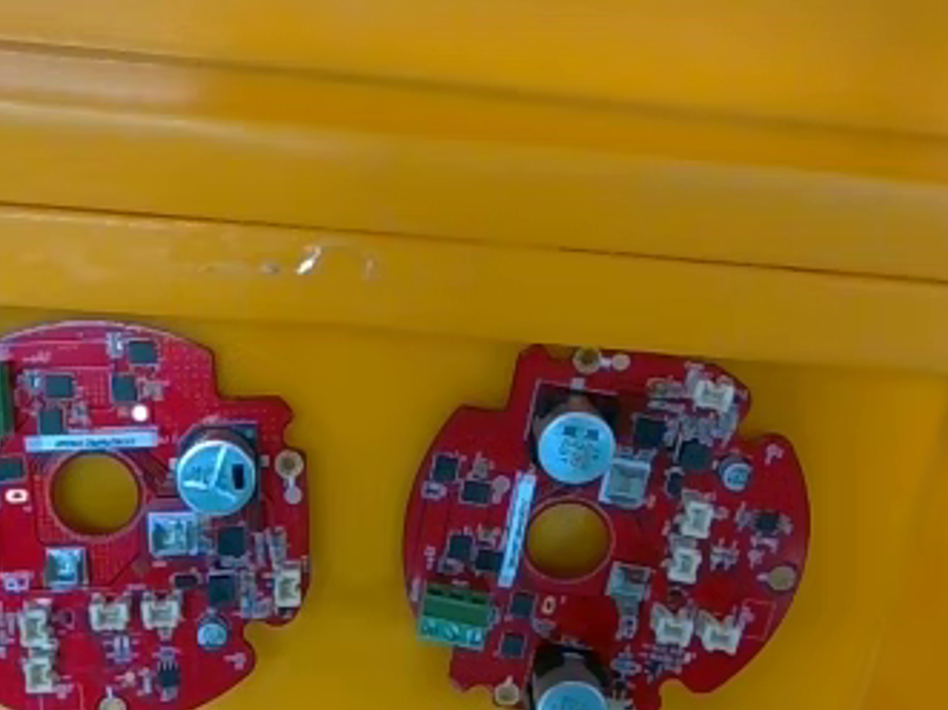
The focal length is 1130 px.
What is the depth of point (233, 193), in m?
0.167
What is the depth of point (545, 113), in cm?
22.6
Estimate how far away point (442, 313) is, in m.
0.177
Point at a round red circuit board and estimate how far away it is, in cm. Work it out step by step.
Pixel: (697, 548)
Endpoints: (404, 535), (802, 557)
Span in the image = sqrt((802 - 404)^2 + (557 - 535)^2) = 399 px
Real span: about 9.0 cm
Depth = focal length * real span / span in the image = 1130 * 9.0 / 399 = 25.5 cm
